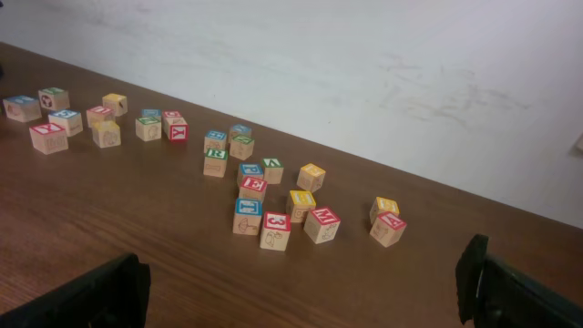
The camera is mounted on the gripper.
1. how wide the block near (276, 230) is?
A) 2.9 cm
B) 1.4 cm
A
